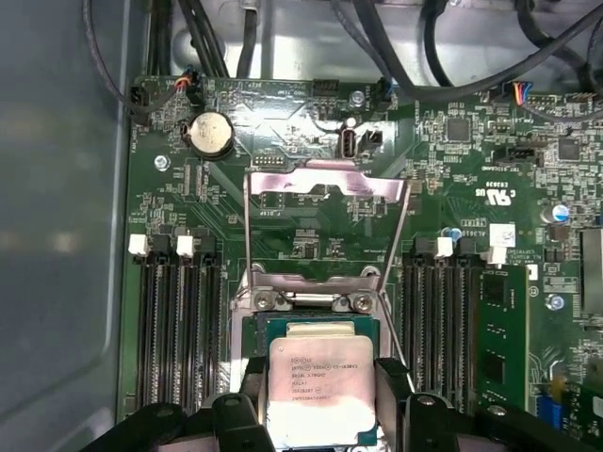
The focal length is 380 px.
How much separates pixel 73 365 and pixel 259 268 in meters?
0.084

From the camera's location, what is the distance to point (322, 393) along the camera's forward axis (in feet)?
0.501

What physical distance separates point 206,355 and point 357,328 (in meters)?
0.072

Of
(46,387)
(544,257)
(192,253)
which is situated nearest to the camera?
(46,387)

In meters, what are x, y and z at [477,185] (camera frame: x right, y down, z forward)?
(0.089, -0.022, 0.187)

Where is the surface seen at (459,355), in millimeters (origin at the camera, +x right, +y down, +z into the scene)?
(76, 60, 177)

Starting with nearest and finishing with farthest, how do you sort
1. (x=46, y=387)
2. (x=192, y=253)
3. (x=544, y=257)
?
1. (x=46, y=387)
2. (x=192, y=253)
3. (x=544, y=257)

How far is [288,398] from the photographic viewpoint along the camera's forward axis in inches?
5.96

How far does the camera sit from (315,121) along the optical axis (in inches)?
7.29

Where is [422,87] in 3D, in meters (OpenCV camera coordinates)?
(0.061, -0.071, 0.185)

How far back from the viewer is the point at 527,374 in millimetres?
148

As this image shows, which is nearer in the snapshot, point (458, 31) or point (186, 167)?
point (186, 167)

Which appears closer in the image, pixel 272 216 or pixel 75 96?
pixel 75 96

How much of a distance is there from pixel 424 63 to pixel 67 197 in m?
0.184

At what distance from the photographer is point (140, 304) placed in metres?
0.174

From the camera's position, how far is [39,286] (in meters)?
0.121

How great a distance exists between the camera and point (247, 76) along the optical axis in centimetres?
20.1

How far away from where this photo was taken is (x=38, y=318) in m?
0.121

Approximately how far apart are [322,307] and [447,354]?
6.5 centimetres

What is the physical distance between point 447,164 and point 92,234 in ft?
0.547

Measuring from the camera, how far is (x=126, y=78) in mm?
177

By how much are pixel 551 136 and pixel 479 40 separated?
0.066m

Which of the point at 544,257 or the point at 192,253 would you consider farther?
the point at 544,257
